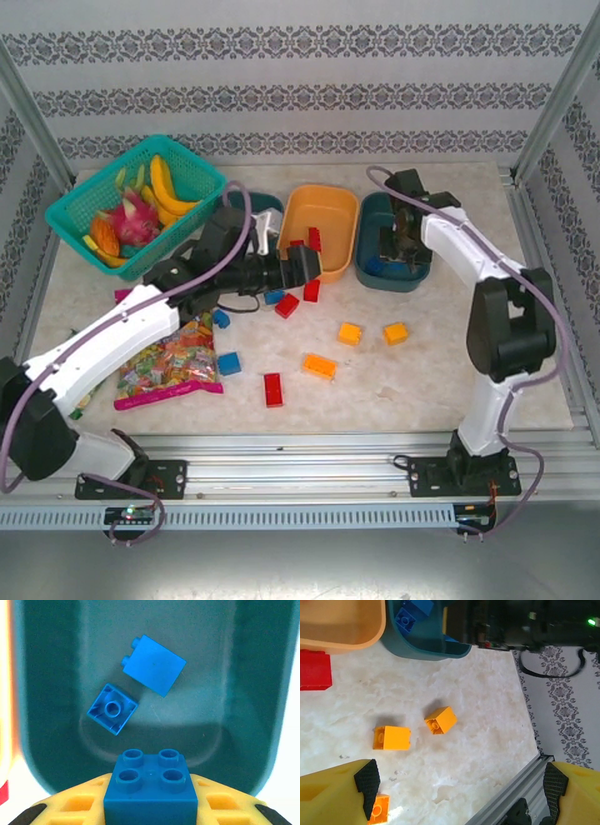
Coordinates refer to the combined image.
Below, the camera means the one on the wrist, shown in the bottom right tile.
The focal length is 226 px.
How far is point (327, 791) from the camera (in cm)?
6.5
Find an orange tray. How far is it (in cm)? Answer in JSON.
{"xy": [349, 619], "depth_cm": 31.8}
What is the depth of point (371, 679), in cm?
33.1
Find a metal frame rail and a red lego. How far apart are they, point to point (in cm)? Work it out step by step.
Metal frame rail: at (502, 800), depth ≈ 49.2 cm
Red lego: at (312, 670), depth ≈ 25.0 cm
Offset in the image plane ≈ 37.1 cm
Depth offset = 49.2 - 25.0 = 24.2 cm
Total distance = sqrt(offset in the image plane^2 + depth offset^2) = sqrt(37.1^2 + 24.2^2) = 44.3 cm
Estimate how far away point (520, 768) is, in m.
0.562
